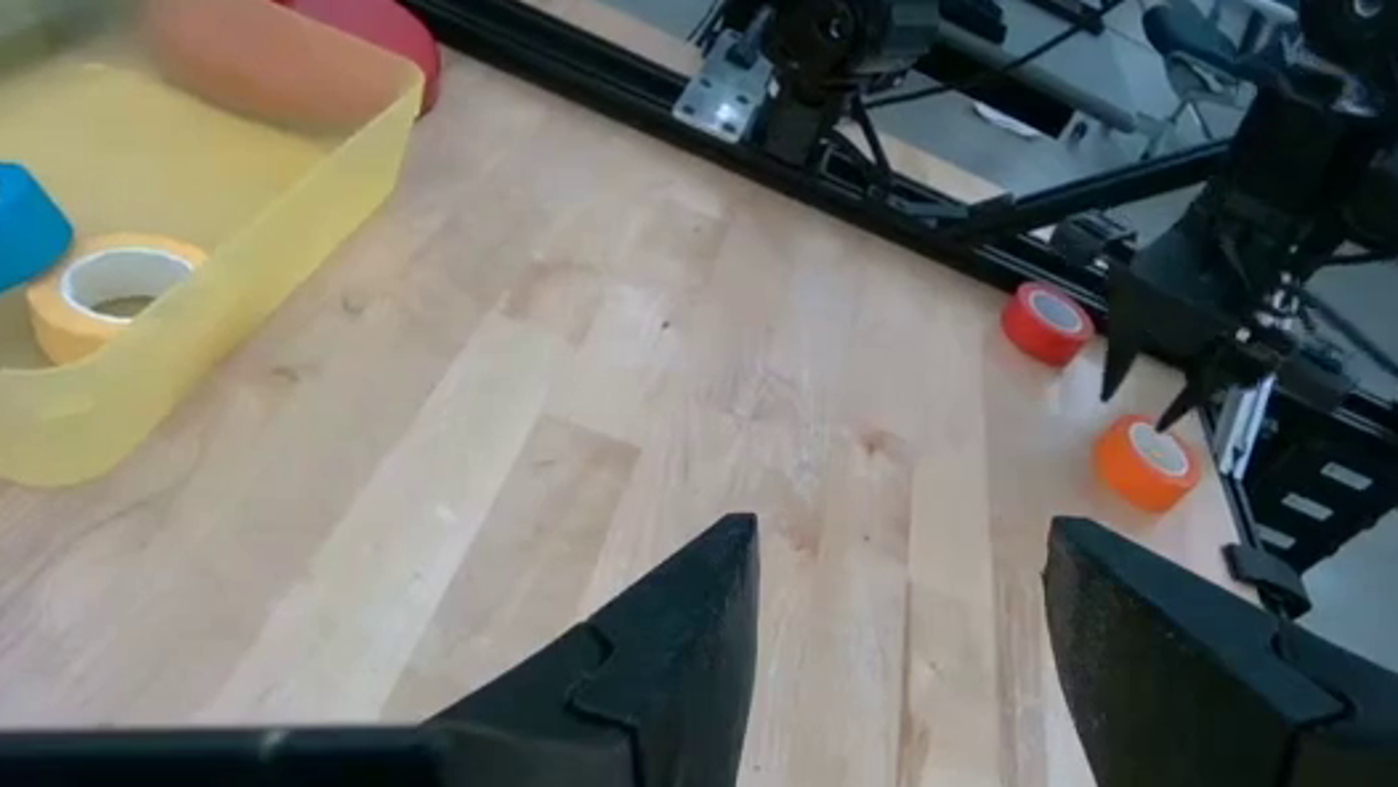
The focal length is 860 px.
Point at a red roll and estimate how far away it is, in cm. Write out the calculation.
Pixel: (1048, 325)
Edges: (1010, 296), (1081, 352)
Span in the image = sqrt((1081 - 1010)^2 + (352 - 296)^2) = 90 px
Physical span: about 6.3 cm
Distance = focal length * physical span / span in the image = 860 * 6.3 / 90 = 60.2 cm
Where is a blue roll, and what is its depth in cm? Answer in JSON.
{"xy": [1, 222], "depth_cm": 30.0}
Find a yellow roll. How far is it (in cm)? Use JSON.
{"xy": [115, 291], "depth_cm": 33.6}
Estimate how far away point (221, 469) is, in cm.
31.7
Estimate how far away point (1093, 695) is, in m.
0.09
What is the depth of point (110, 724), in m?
0.25
